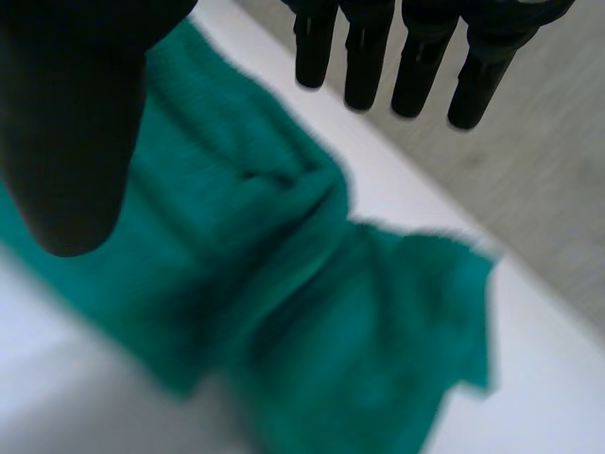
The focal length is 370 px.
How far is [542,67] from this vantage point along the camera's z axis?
51.2 centimetres

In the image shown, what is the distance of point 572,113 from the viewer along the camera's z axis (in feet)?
1.655

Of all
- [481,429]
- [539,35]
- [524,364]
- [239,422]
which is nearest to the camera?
[239,422]

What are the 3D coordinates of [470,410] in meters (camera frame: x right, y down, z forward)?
(0.128, 0.140, 0.277)

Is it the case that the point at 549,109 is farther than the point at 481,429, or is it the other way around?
the point at 549,109

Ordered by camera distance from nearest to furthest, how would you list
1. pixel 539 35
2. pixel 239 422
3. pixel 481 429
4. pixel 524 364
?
pixel 239 422
pixel 481 429
pixel 524 364
pixel 539 35

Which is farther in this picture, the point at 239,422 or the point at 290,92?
the point at 290,92

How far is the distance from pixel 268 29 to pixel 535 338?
0.695 metres

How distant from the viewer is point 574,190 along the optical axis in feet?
1.715

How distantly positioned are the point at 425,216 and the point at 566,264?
0.784ft

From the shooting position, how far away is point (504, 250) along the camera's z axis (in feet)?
1.939

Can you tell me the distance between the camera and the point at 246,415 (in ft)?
0.617

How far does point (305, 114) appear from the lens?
531mm

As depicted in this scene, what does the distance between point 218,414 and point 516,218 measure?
55.2cm

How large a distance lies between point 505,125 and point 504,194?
10.4 cm

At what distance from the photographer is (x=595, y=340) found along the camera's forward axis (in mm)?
535

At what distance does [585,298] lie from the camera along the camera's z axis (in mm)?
545

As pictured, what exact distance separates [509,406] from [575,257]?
1.130 ft

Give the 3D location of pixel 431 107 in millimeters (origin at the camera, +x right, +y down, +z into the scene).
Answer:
(216, -190, 605)

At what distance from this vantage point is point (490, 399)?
298mm

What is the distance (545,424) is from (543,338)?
14.9 centimetres

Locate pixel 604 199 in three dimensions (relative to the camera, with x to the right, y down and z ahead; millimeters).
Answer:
(419, -34, 506)

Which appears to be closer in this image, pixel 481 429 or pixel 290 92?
pixel 481 429
